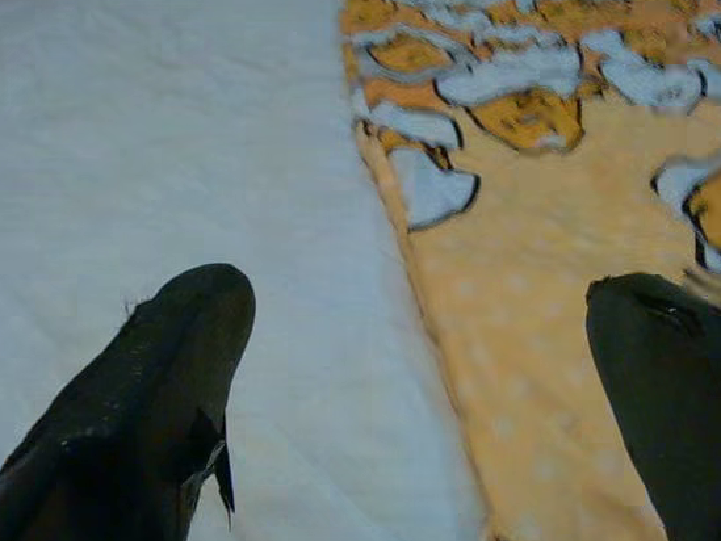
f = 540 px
Next, the distance between the point at 654,198 and the point at 663,242. Use millimetres.
Answer:
54 mm
Next, the distance between the point at 104,194 and the point at 620,1. Use millimetres.
Answer:
744 mm
Next, the distance between the point at 103,97 and the point at 355,470. Use millimetres.
Answer:
529 mm
hey which is further back, the point at 104,194 or the point at 355,470
Answer:
the point at 104,194
